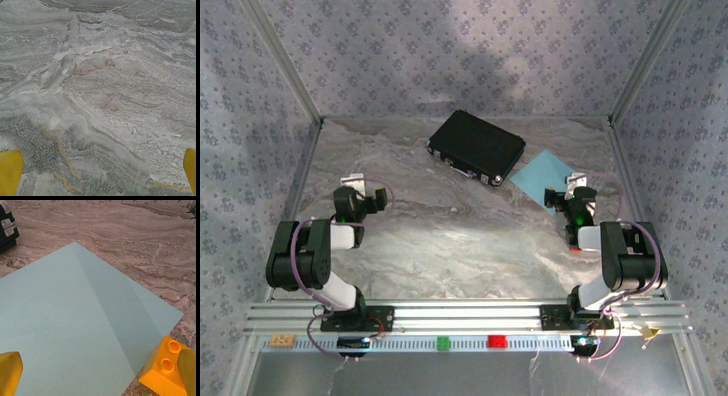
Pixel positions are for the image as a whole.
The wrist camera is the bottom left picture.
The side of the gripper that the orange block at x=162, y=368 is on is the right.
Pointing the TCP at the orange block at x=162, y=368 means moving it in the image down.
